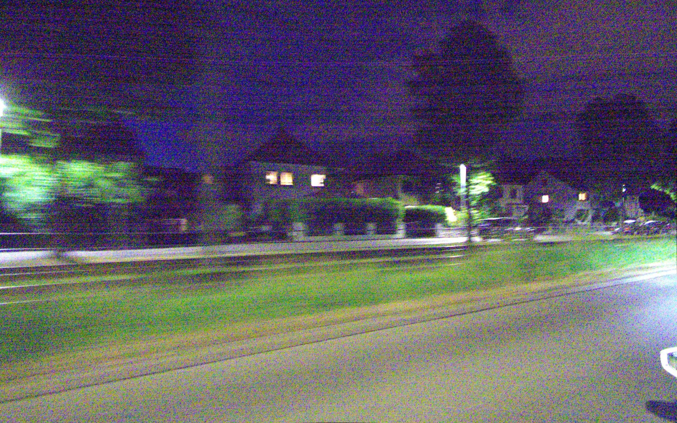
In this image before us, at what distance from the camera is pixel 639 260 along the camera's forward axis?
33.8ft

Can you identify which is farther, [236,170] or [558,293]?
[236,170]

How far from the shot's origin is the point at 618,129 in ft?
110

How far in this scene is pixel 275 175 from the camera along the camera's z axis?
106 feet

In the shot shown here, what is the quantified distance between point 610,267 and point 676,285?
66.1 inches

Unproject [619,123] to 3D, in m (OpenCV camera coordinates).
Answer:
(23.78, -7.40, 29.63)

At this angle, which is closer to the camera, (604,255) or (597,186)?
(604,255)

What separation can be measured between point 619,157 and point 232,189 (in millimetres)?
34669

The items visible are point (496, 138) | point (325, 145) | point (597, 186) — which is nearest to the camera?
point (496, 138)

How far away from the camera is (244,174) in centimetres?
3158

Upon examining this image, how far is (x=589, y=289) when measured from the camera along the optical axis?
22.7 ft

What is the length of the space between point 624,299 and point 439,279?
3204 millimetres

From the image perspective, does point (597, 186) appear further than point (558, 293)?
Yes

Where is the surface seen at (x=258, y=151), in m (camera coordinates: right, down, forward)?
(-7.73, -5.66, 32.53)

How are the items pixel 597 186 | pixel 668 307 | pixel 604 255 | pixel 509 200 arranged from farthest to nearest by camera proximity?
pixel 509 200 → pixel 597 186 → pixel 604 255 → pixel 668 307

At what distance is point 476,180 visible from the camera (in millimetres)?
31883

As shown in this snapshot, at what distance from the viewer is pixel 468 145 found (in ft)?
66.0

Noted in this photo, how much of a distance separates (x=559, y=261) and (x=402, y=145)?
1510 inches

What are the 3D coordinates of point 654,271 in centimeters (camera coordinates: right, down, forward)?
(822, 144, 911)

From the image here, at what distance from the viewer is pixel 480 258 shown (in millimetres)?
7433

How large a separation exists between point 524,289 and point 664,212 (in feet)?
268

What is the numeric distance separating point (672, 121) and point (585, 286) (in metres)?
51.5

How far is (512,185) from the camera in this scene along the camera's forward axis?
167 ft
